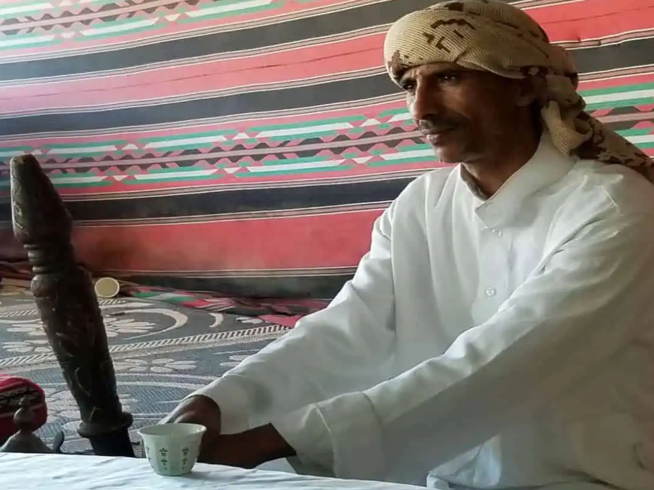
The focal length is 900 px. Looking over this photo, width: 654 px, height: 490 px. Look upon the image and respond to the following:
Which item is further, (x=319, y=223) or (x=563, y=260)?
(x=319, y=223)

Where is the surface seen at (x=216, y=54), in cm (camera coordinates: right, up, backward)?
(-45, 78, -365)

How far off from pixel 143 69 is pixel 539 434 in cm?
298

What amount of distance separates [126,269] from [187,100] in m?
0.88

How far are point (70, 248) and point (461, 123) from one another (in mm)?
655

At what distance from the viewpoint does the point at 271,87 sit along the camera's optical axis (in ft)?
11.6

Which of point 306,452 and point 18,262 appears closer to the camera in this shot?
point 306,452

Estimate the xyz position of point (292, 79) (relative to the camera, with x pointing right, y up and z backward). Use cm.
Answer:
(-13, 64, -347)

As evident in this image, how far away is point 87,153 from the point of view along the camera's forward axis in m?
4.14

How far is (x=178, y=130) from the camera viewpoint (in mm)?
3841

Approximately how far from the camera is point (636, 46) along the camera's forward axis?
8.78 ft

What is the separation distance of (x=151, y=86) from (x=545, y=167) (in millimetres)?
2701

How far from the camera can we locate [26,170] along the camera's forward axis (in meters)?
1.26

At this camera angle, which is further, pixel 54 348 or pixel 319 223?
pixel 319 223

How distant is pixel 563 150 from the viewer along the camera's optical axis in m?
1.45

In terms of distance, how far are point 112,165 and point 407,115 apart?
1559mm

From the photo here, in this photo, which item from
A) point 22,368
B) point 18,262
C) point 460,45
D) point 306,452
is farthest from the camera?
point 18,262

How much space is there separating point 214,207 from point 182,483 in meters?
3.00

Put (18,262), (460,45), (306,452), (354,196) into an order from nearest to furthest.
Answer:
(306,452) → (460,45) → (354,196) → (18,262)

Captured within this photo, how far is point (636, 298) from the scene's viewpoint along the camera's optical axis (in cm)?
130

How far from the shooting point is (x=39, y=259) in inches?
51.1

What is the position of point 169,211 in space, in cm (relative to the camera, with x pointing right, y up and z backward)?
(-70, 15, -397)

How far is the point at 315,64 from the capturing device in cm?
340
